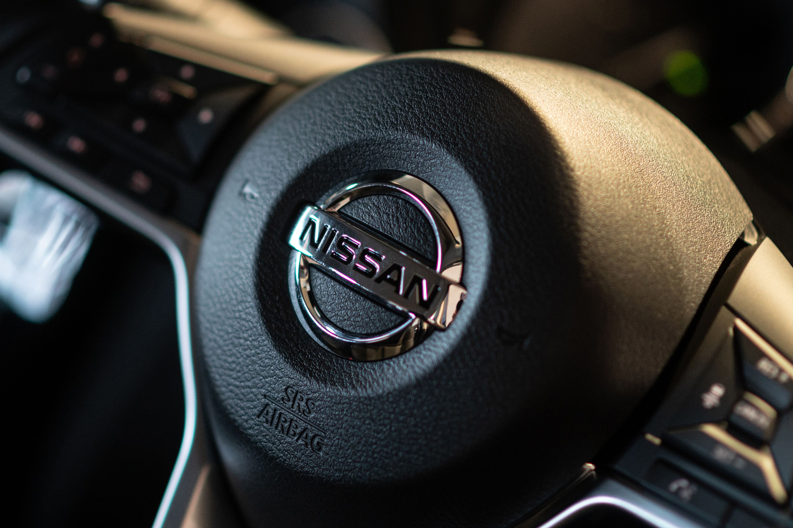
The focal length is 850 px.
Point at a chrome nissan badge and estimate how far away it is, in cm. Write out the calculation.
Location: (377, 267)
Opposite edges: (289, 242), (465, 293)
Apparent size = √((465 - 289)² + (293 - 242)²) = 183 px
Actual size ≈ 5.6 cm
Depth = focal length × actual size / apparent size = 850 × 5.6 / 183 = 26.0 cm
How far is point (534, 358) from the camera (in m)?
0.242
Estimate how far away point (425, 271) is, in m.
0.253
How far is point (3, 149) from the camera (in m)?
0.338
